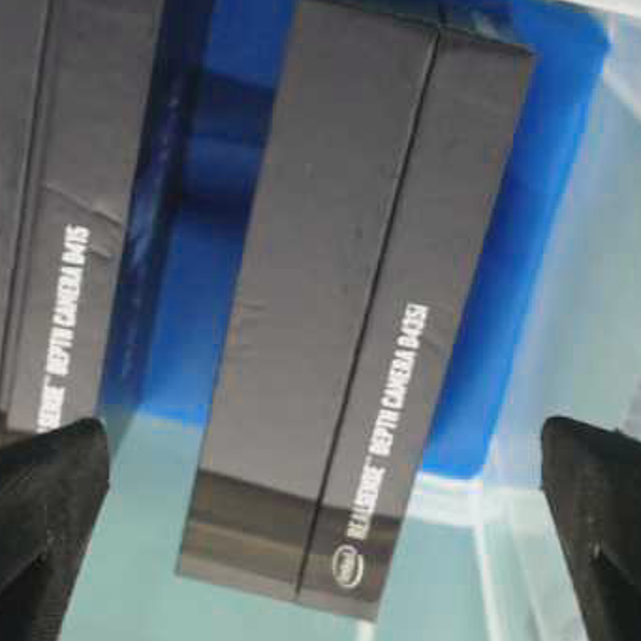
Can you estimate how wide the box at (x=352, y=91) actually is? -> 0.030 m
At what distance from the camera does the box at (x=352, y=91) appear? -> 0.261 m
real length of the box at (x=352, y=91)? -> 0.141 m
